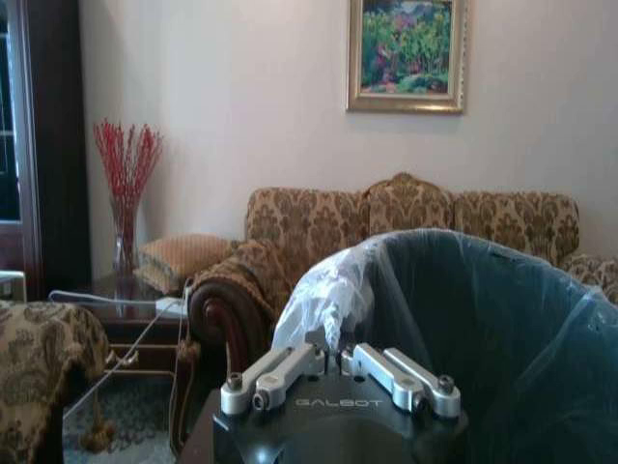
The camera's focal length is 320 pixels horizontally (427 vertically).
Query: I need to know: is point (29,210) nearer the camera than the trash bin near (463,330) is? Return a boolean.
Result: False
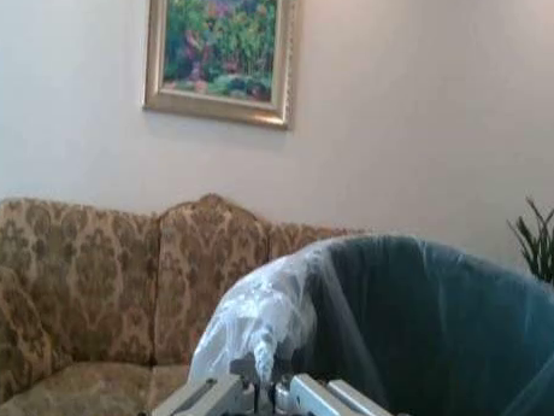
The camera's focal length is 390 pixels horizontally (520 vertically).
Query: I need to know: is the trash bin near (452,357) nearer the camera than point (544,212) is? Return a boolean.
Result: True
